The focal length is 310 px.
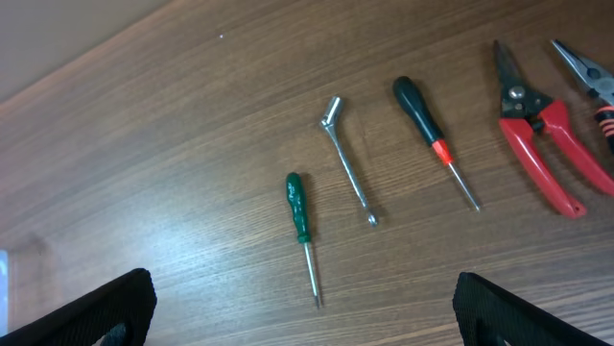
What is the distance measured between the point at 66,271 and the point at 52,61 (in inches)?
13.50

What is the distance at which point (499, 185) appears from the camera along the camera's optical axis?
0.280 m

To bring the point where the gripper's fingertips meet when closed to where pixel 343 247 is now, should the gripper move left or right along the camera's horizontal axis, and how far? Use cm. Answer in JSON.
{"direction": "right", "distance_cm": 4.0}

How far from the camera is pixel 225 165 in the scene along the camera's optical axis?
1.225 feet

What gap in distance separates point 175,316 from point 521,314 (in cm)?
37.0

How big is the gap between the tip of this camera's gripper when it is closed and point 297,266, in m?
0.235

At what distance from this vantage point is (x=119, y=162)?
428mm

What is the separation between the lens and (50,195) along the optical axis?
1.499 feet

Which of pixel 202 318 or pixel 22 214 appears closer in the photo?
pixel 202 318

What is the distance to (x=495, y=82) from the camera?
30.0 cm

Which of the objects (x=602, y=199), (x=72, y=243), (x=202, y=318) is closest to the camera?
(x=602, y=199)

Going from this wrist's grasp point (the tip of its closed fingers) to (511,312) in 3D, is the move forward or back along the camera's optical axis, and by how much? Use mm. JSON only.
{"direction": "back", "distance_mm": 25}

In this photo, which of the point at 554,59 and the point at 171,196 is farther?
the point at 171,196

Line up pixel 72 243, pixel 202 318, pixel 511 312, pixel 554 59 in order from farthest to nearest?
pixel 72 243, pixel 202 318, pixel 554 59, pixel 511 312

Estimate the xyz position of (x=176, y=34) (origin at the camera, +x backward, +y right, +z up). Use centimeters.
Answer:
(-44.6, -18.5, 19.9)

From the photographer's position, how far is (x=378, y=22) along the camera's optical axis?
35.2 cm

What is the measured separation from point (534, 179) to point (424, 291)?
0.446 ft

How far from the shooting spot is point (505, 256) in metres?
0.267

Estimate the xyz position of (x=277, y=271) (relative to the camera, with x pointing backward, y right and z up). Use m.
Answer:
(-0.326, -0.028, -0.104)

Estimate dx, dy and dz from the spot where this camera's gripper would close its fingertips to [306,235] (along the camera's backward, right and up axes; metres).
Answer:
(-0.218, 0.003, -0.029)

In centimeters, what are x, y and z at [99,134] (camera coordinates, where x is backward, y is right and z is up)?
(-45.2, -30.0, 5.6)

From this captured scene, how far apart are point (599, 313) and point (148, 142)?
1.635ft

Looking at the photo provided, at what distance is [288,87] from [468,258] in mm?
260

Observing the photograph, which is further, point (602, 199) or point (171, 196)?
point (171, 196)

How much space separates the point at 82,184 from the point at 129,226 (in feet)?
0.374

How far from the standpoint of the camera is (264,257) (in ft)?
1.096

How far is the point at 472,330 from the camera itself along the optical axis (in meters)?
0.085
